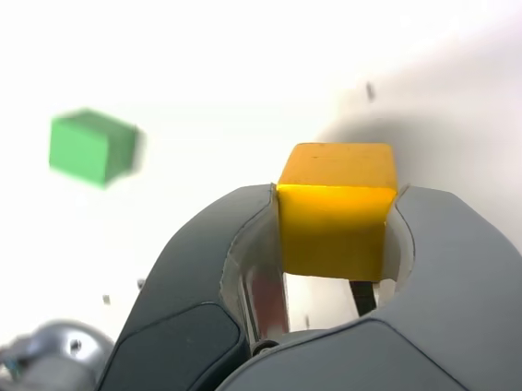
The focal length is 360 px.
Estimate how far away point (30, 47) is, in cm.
25.2
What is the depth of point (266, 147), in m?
0.266
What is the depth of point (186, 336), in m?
0.070
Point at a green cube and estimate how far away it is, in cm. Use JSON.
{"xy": [92, 145], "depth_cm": 23.7}
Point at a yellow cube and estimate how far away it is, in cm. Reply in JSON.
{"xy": [338, 246], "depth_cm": 11.9}
